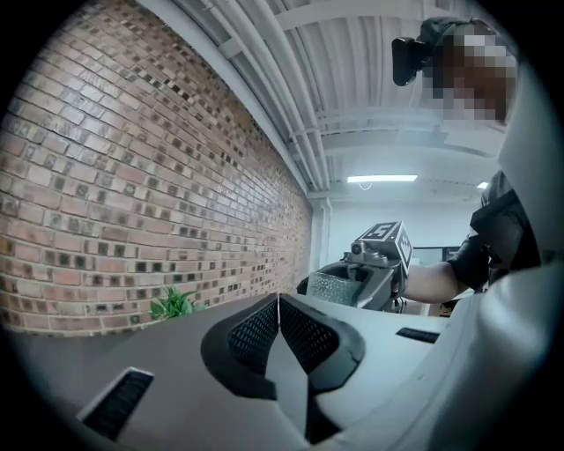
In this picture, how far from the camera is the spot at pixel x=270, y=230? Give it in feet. 5ft.
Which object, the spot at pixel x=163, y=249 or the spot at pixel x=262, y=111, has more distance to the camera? It's the spot at pixel x=262, y=111.
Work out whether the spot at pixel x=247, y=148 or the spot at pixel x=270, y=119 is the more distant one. The spot at pixel x=270, y=119 is further away.
